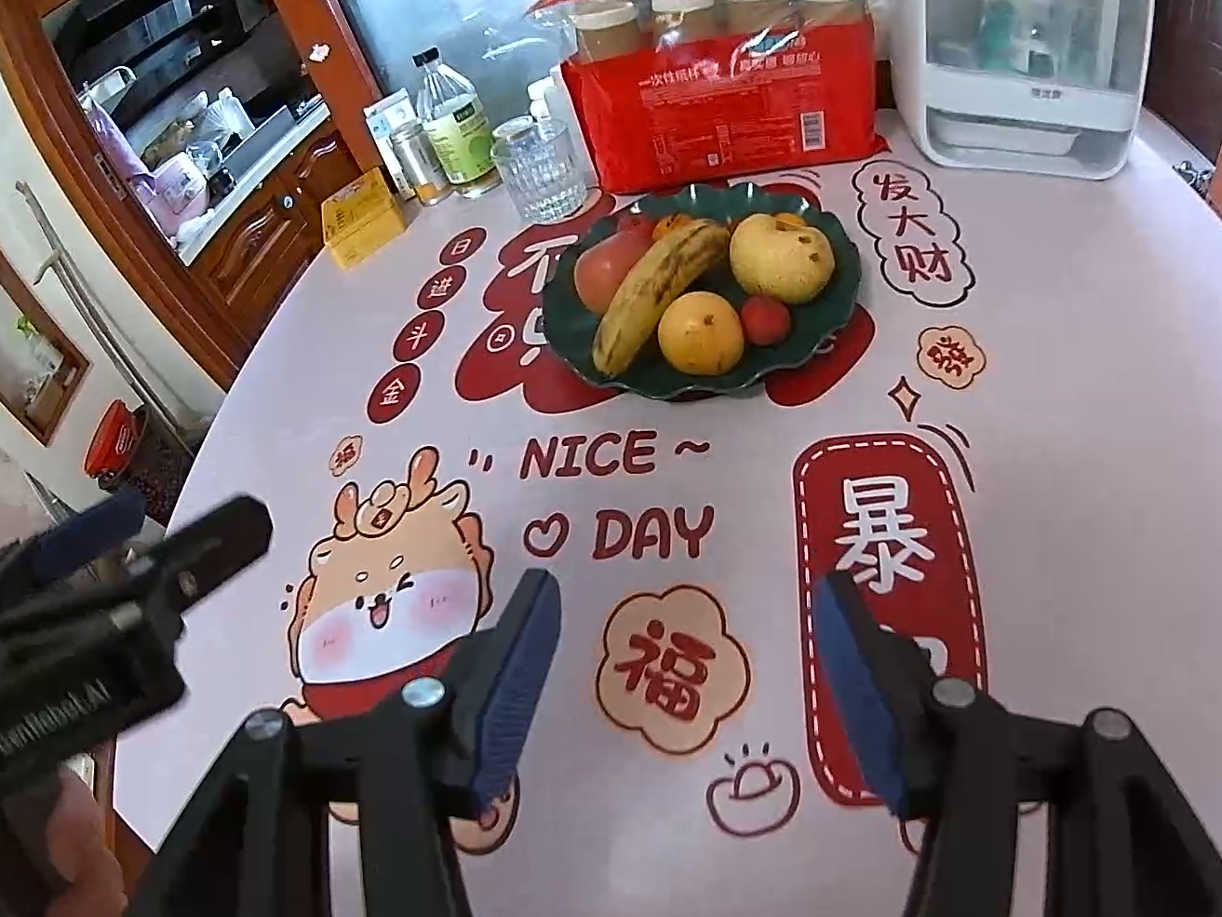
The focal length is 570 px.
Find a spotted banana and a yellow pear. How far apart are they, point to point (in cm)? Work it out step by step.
Spotted banana: at (662, 291), depth ≈ 35.9 cm
Yellow pear: at (780, 256), depth ≈ 35.6 cm
Difference across the image ≈ 8.1 cm
Depth difference = 35.9 - 35.6 = 0.3 cm
Distance = sqrt(difference across the image^2 + depth difference^2) = sqrt(8.1^2 + 0.3^2) = 8.1 cm
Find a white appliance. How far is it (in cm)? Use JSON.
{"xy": [1025, 63], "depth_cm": 36.5}
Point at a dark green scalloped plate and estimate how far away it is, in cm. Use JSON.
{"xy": [583, 361], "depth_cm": 38.0}
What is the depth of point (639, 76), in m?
0.42
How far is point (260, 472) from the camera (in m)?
0.42
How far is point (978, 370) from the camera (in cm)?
34.1
